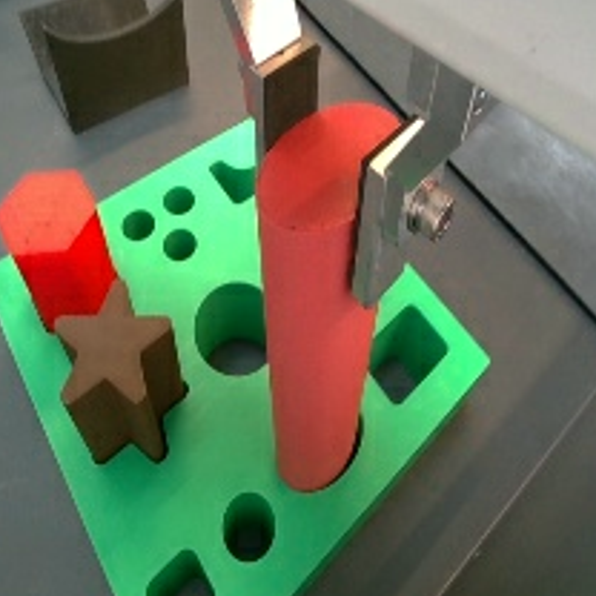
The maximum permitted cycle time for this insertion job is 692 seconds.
What's the camera's distance to the rod located at column 319, row 296, in mm? Digits only.
=> 137
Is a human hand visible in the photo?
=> No, none is visible.
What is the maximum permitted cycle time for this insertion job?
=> 692 seconds
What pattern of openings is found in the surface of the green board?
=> The green board has cut-out holes of various shapes, including several round ones.
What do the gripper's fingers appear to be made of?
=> Mostly metal
Tell me: the spot at pixel column 336, row 118 or the spot at pixel column 520, row 451, which is nearer the camera?
=> spot at pixel column 336, row 118
From this vantage point, how far off is the board located at column 442, row 382, in mm? Digits only.
=> 272
